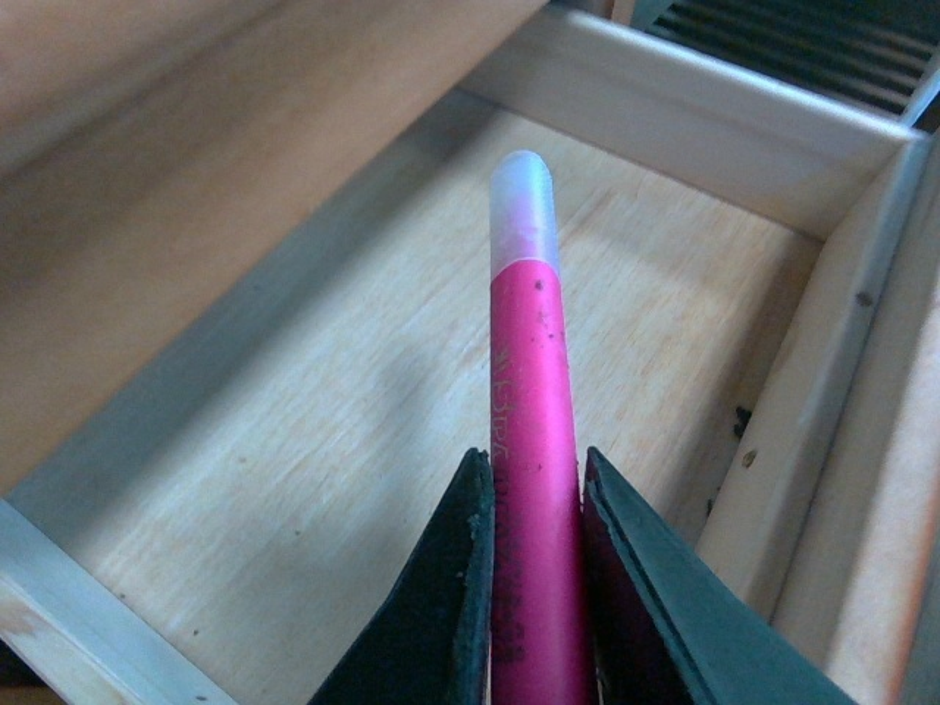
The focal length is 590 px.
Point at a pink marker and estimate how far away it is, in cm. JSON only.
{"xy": [544, 664], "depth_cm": 7.5}
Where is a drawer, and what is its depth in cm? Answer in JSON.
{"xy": [216, 532], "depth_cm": 23.9}
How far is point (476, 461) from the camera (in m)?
0.10
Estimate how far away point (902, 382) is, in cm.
16.4
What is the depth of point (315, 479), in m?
0.25
